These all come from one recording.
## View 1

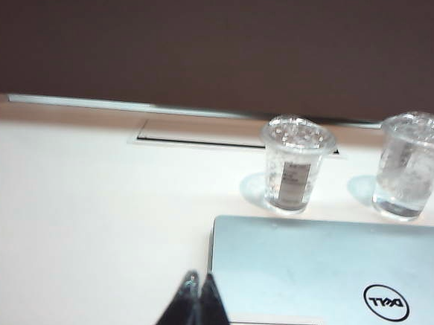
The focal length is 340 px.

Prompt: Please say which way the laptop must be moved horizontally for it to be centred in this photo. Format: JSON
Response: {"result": "left"}

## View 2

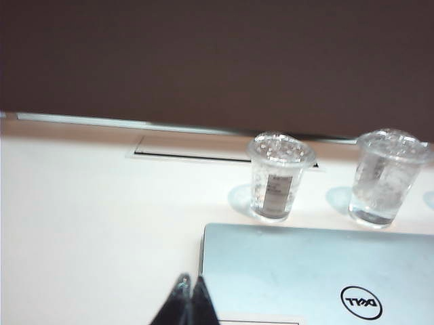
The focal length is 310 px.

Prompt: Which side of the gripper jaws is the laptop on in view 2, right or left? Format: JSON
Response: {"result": "right"}

